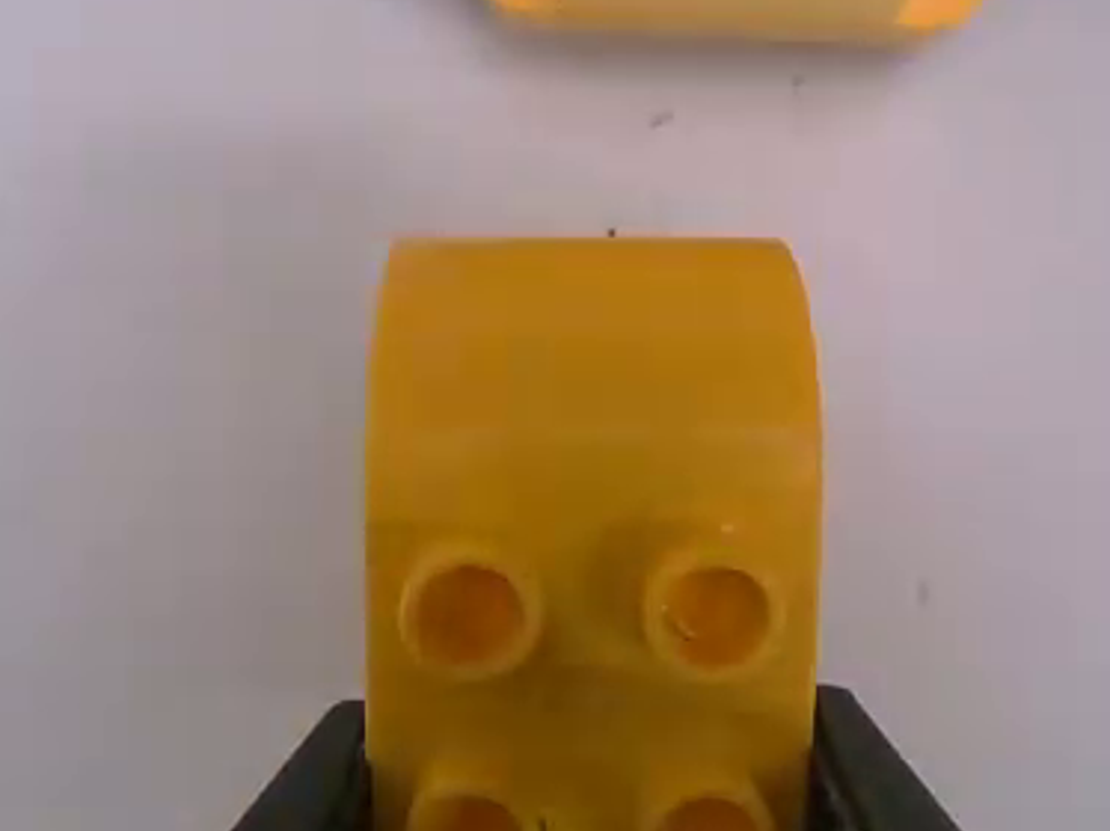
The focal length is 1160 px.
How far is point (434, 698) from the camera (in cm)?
8.2
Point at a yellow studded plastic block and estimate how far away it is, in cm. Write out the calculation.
Position in the image: (592, 467)
Opposite edges: (369, 615), (814, 615)
Apparent size = 814 - 369 = 445 px
Physical size: about 3.2 cm
Distance from the camera = focal length * physical size / apparent size = 1160 * 3.2 / 445 = 8.3 cm
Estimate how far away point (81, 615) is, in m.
0.138
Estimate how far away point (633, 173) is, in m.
0.134
